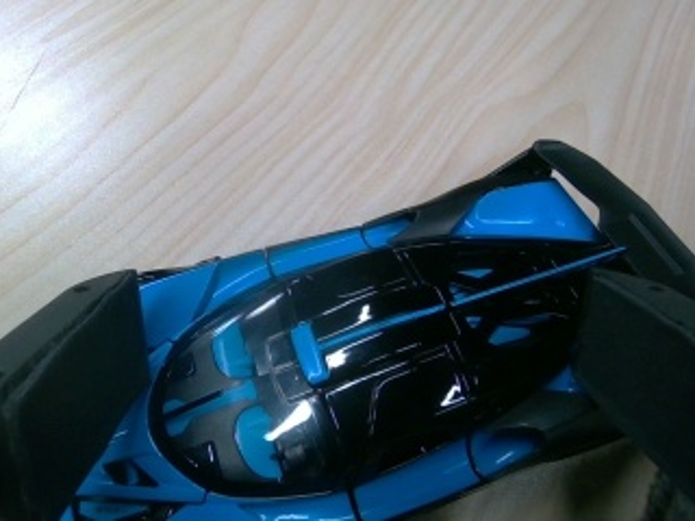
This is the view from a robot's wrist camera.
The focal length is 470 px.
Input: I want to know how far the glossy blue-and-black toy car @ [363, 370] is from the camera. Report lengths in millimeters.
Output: around 87 mm
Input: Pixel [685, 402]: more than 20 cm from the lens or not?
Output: no
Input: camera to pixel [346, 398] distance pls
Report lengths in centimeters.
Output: around 8.5 cm
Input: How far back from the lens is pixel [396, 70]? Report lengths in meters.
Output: around 0.183 m
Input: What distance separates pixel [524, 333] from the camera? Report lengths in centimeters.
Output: around 9.2 cm
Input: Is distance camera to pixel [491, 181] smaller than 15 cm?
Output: yes
